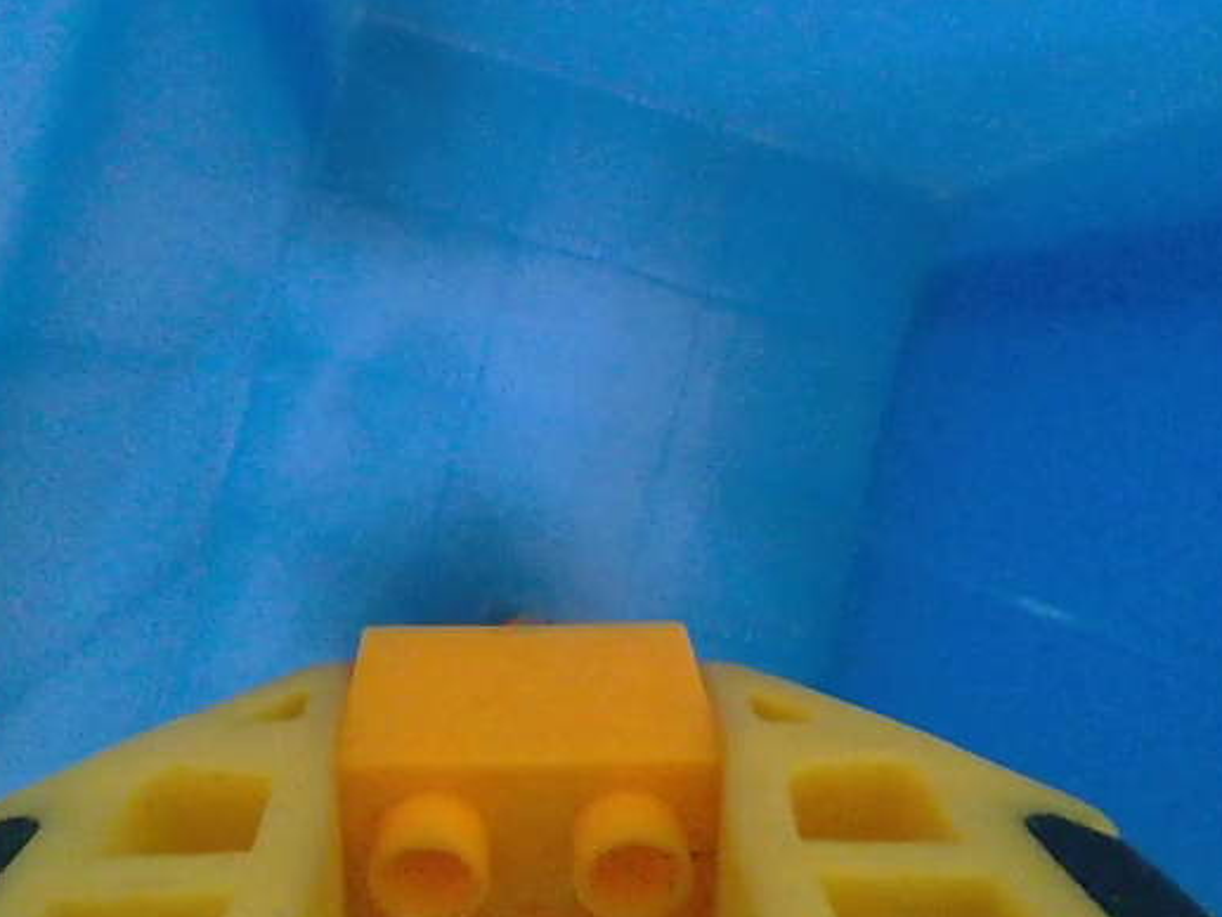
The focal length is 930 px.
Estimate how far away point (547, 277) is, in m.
0.18
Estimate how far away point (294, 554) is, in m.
0.18
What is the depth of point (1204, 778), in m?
0.10
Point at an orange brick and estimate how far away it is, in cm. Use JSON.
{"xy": [528, 774], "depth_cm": 6.7}
